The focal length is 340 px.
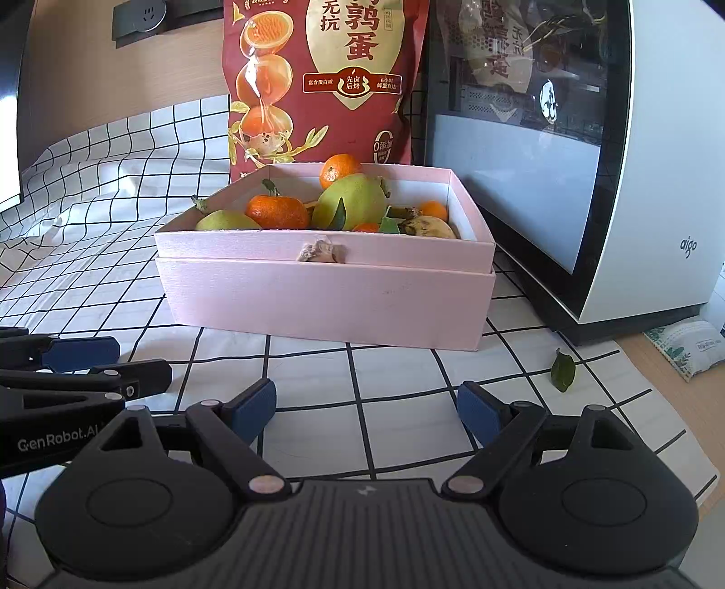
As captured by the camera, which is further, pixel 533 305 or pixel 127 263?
pixel 127 263

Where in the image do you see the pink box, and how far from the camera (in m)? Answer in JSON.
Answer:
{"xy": [326, 295], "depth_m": 0.182}

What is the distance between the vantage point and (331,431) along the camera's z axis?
15.2 centimetres

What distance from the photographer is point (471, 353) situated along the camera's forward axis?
0.644 ft

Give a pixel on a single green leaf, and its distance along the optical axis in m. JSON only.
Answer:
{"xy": [563, 371], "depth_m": 0.178}

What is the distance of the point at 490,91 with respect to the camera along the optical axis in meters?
0.244

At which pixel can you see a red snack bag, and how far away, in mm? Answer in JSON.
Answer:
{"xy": [326, 81], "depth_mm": 328}

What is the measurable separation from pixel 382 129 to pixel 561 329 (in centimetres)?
30.2

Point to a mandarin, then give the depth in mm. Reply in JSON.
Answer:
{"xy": [340, 170], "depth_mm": 289}

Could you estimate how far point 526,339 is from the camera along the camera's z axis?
0.206 m

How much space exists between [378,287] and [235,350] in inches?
3.83

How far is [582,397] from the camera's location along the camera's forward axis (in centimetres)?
16.3

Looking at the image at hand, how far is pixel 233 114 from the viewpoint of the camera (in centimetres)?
37.4

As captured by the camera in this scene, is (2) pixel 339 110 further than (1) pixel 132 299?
Yes

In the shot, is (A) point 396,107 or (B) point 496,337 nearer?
(B) point 496,337

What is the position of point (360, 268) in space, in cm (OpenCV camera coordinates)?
(-0.4, -1.9, 16.9)

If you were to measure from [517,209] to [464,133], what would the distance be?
134 mm

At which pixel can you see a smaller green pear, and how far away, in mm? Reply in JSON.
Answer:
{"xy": [226, 221], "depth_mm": 195}

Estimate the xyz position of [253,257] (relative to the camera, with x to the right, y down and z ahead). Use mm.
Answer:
(-62, -27, 175)

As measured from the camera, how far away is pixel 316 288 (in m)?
0.180

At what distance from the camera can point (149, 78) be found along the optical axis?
357mm

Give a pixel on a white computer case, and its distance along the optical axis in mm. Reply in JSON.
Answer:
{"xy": [634, 181], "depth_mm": 125}

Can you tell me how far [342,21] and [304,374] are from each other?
0.383 metres
